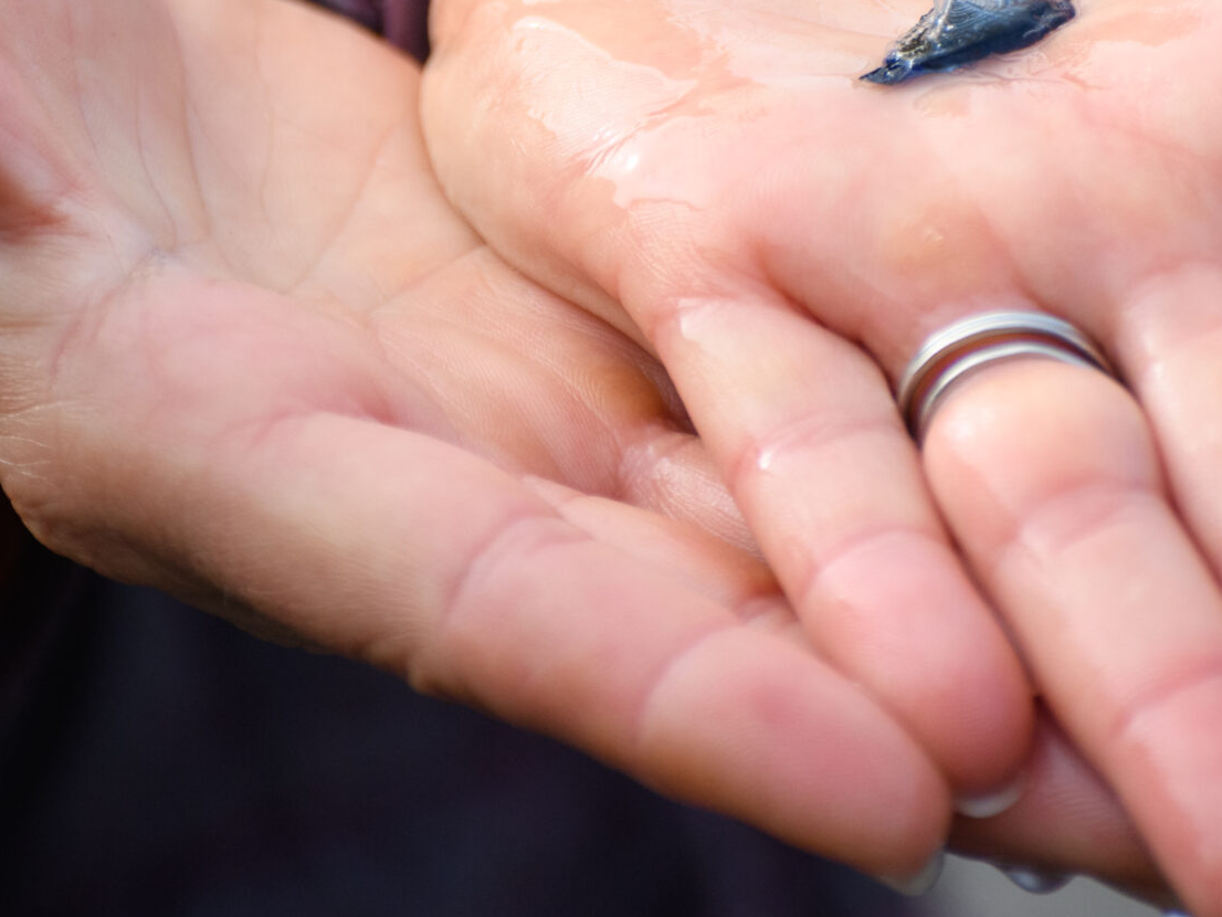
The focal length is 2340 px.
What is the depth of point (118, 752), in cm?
35.7
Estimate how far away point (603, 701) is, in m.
0.221
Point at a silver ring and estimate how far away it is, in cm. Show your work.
Location: (987, 351)
Opposite edges: (894, 388), (1074, 328)
Apparent span = √((1074 − 894)² + (388 − 328)²) = 190 px
Actual span ≈ 2.1 cm
Distance from the camera = focal length × actual span ÷ apparent span = 2340 × 2.1 ÷ 190 = 25.9 cm
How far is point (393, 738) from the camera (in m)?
0.366
